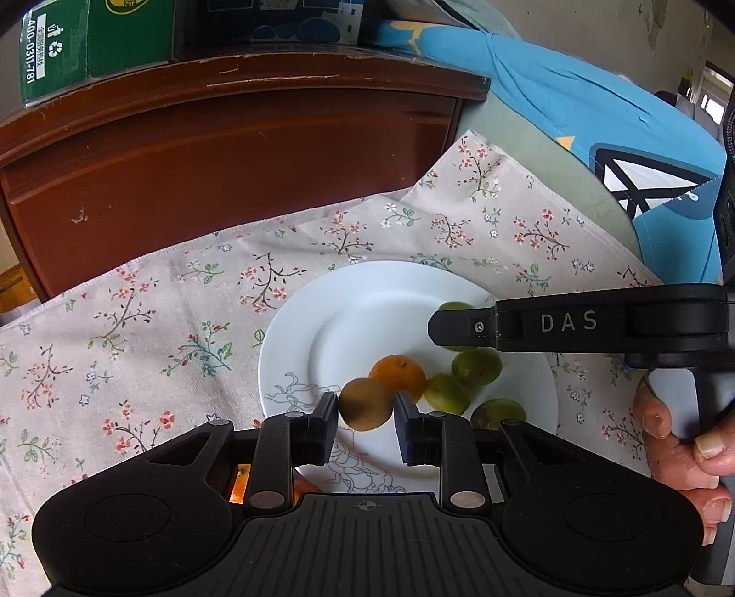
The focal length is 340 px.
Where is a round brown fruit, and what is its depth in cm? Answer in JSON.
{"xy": [366, 399], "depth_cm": 14.7}
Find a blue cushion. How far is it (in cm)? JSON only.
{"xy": [597, 115], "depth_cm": 21.4}
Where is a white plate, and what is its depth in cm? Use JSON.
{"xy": [367, 299], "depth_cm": 26.2}
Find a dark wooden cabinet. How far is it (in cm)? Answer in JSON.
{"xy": [229, 152], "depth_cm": 23.1}
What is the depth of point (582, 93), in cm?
21.6
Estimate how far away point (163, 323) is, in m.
0.221
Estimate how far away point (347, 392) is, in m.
0.150
